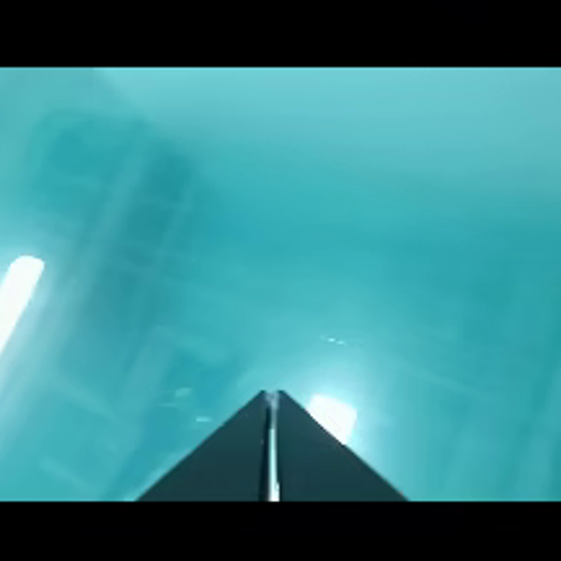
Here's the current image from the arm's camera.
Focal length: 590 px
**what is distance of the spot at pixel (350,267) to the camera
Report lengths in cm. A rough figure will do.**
Roughly 47 cm.

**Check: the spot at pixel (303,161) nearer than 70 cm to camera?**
Yes.

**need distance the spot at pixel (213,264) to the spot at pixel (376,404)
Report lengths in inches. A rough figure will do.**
approx 7 in

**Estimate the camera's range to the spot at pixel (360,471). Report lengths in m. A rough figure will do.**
It's 0.11 m away.

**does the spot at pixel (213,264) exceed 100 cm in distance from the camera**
No.

